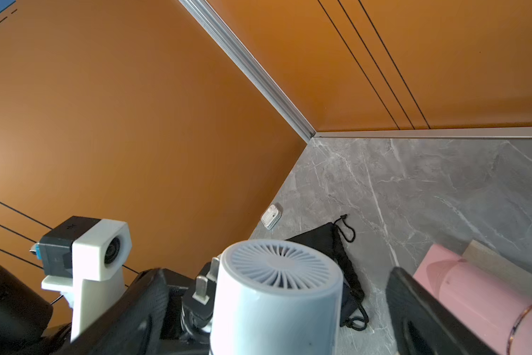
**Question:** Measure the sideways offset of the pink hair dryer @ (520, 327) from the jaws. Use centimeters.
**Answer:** Approximately 22.3 centimeters right.

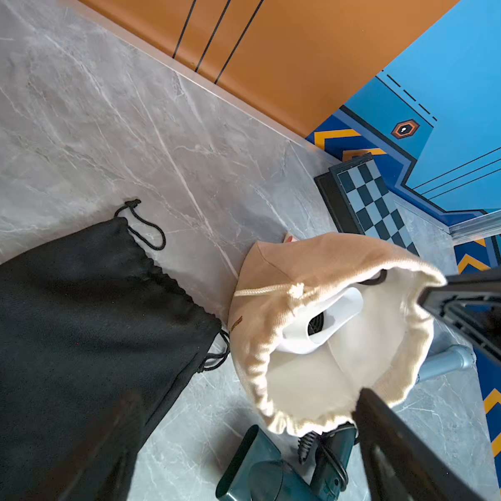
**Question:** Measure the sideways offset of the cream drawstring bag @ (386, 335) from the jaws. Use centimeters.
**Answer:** Approximately 11.4 centimeters right.

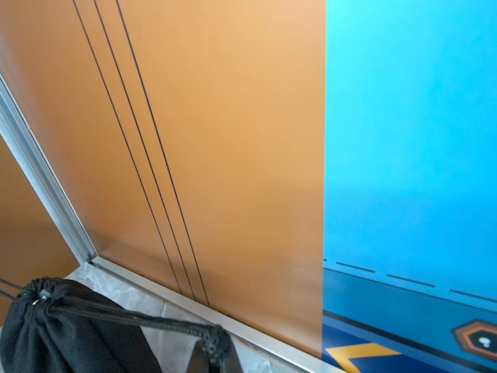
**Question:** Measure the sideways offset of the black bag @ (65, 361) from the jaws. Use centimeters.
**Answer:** Approximately 12.8 centimeters left.

